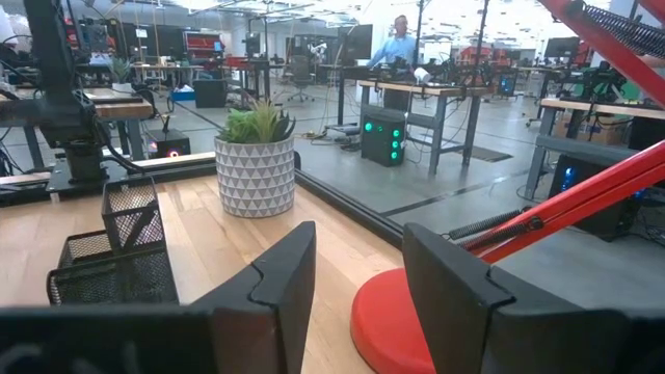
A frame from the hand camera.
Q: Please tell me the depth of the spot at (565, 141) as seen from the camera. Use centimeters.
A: 241.1 cm
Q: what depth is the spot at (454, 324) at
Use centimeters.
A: 7.4 cm
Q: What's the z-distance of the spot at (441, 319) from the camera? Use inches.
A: 3.2 in
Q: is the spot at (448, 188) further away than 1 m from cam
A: yes
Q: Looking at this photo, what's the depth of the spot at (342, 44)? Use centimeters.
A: 359.4 cm
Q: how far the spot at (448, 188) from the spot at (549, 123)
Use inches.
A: 35.7 in
